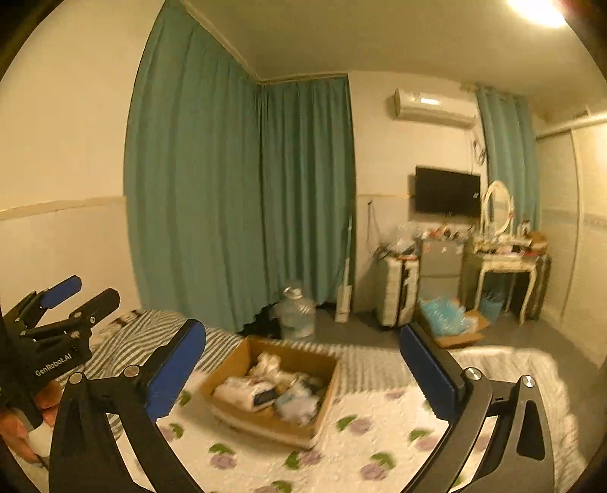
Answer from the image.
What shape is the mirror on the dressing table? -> The mirror is oval.
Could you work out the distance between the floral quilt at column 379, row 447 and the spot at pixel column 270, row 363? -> 0.29 meters.
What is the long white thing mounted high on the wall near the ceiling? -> An air conditioner
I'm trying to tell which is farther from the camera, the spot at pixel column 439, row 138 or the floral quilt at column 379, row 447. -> The spot at pixel column 439, row 138.
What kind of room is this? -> It looks like a bedroom, seen from over a bed.
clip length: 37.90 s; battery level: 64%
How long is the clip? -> The clip is 37.90 s long.
